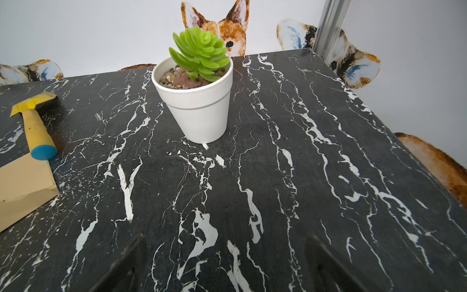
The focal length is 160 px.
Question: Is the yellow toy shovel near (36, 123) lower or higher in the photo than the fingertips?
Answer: higher

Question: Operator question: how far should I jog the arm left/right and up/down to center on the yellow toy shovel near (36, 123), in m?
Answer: 0.278 m left / 0.011 m up

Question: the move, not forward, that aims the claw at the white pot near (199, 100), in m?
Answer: 0.029 m left / 0.053 m up

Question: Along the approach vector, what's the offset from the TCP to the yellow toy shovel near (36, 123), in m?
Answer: 0.161 m

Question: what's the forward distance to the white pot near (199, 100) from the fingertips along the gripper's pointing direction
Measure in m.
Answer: 0.108 m

